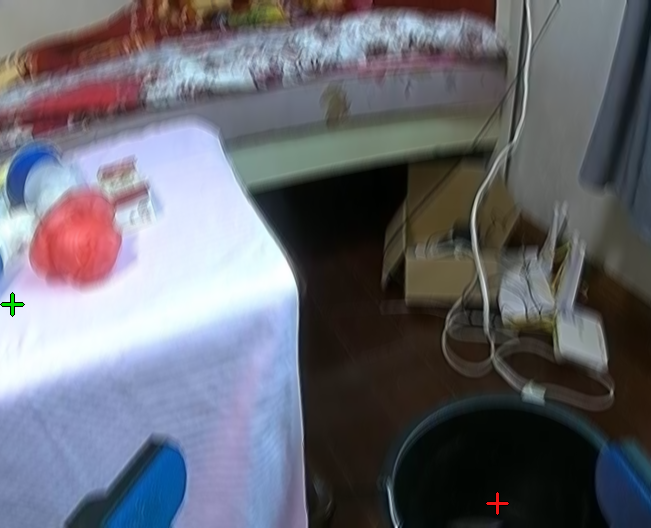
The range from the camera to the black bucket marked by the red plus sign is 0.560 metres.
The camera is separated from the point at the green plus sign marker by 0.377 metres.
